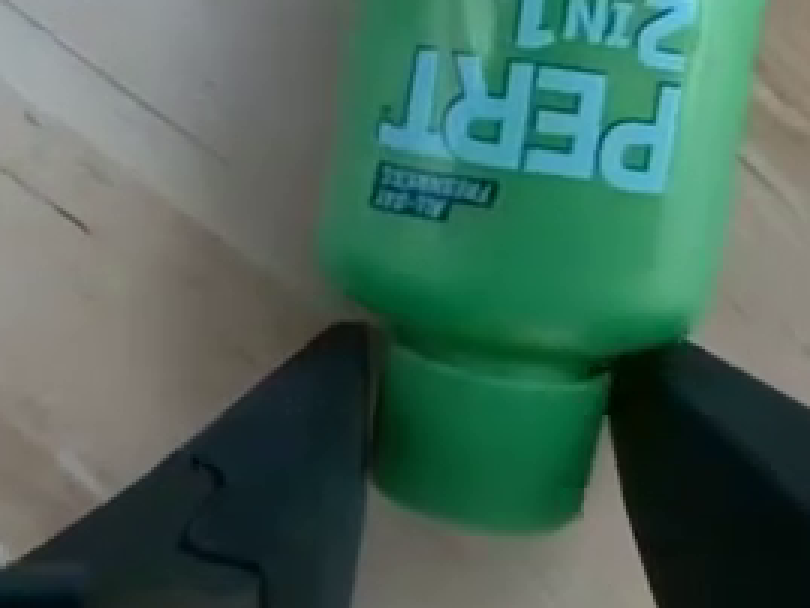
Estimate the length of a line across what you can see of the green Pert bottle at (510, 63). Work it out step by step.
Actual size ≈ 3.6 cm
Edge pixels: (358, 39), (744, 102)
Apparent size = √((744 - 358)² + (102 - 39)²) = 391 px
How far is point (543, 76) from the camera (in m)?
0.084
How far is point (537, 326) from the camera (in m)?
0.086
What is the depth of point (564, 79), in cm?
8.4
